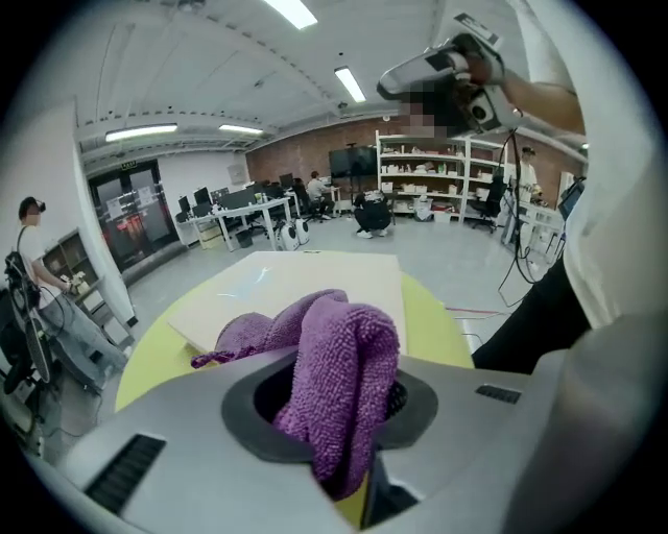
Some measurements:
what depth is the point at (245,199) at
(Unit: m) Leave out the unit.
1.95
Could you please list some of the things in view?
In view are a purple cloth, a pale board, a rounded table, white shelves, desks with monitors, a large dark screen, ceiling lights and several people.
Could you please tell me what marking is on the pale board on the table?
Light blue streaks
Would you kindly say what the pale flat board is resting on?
The pale board is resting on a yellow-green table.
what depth is the cloth @ (339,365) at
(Unit: m) Leave out the unit.
0.05
